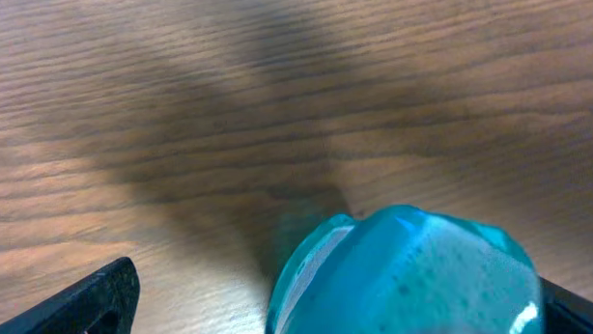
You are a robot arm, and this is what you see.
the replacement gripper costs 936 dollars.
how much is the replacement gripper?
it costs 936 dollars.
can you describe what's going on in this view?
a shiny teal object sits at the bottom of the view, close to the camera, with dark gripper fingers on either side of it. behind it is a brown wood-grain surface with a soft shadow across it.
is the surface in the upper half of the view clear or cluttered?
it's clear, with nothing but a soft shadow on it.
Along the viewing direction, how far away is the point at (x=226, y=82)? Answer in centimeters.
19.7 centimetres.
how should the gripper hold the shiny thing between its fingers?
gently, with even pressure from both sides
